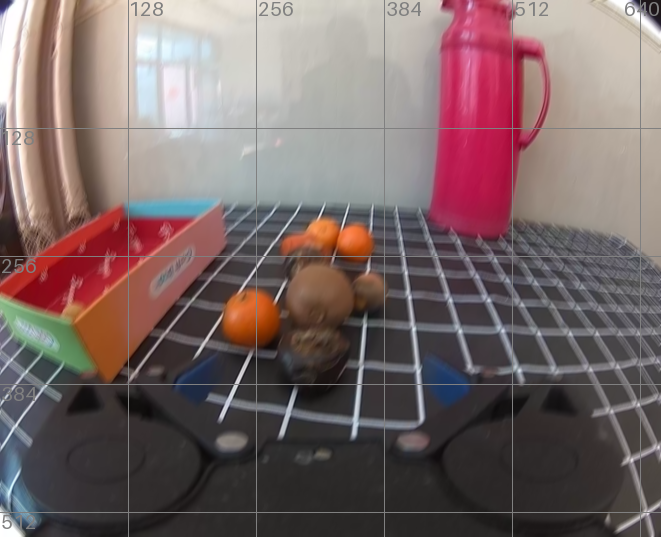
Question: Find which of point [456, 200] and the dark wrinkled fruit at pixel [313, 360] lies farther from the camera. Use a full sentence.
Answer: Of point [456, 200] and the dark wrinkled fruit at pixel [313, 360], the camera is farther from point [456, 200].

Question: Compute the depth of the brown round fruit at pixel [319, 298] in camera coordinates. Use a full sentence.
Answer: The scene depth at the brown round fruit at pixel [319, 298] is 20.8cm.

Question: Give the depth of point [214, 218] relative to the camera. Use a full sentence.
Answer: The photo places point [214, 218] at a depth of 31.9cm.

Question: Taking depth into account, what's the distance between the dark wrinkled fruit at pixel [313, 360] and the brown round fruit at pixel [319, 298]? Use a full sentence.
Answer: A straight line from the dark wrinkled fruit at pixel [313, 360] to the brown round fruit at pixel [319, 298] would be 4.9cm long.

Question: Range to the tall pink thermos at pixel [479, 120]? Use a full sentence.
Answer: Along the camera's viewing axis, the tall pink thermos at pixel [479, 120] is 32.9cm out.

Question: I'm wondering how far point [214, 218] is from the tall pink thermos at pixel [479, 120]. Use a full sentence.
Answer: The direct distance between the tall pink thermos at pixel [479, 120] and point [214, 218] works out to 35.7cm.

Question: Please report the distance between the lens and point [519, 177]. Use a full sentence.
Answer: Looking through the camera, point [519, 177] is about 44.9cm away.

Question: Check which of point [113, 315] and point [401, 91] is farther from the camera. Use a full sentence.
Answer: Of point [113, 315] and point [401, 91], the more distant from the viewpoint is point [401, 91].

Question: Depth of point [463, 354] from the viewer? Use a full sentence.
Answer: The range from the camera to point [463, 354] is 20.3cm.

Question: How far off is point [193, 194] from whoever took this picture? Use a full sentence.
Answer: In camera coordinates, point [193, 194] has a depth of 56.2cm.

